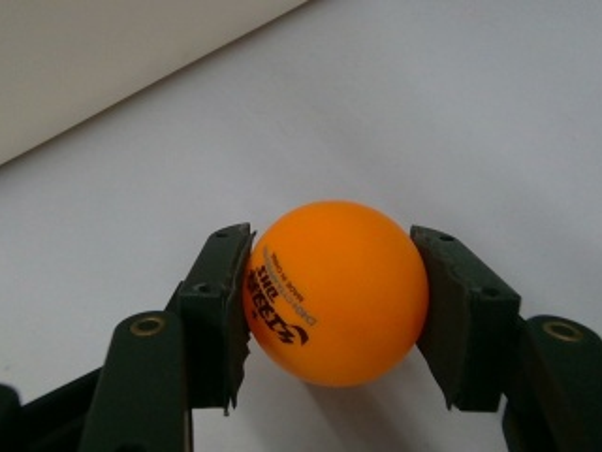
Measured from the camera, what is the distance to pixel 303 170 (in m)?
0.153

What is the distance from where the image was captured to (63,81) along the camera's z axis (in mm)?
139

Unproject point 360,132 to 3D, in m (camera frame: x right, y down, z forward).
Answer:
(0.023, -0.036, 0.160)

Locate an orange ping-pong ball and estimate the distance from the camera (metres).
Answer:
[330, 290], 0.062 metres

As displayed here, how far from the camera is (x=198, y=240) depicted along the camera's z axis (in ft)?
0.462

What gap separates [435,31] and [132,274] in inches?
6.46

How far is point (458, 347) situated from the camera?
0.068 m

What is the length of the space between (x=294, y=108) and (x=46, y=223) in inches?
4.10

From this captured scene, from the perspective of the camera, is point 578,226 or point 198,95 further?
point 198,95

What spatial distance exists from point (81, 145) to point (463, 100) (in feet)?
0.509

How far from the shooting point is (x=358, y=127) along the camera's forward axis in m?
0.161

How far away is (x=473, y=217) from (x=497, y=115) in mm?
49

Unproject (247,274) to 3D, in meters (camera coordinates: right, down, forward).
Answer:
(-0.010, 0.009, 0.074)

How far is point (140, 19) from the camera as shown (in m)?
0.140

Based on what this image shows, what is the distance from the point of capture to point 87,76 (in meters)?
0.143

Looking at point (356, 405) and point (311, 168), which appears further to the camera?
point (311, 168)

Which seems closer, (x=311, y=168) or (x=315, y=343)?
(x=315, y=343)

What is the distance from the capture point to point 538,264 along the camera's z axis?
13.2 centimetres
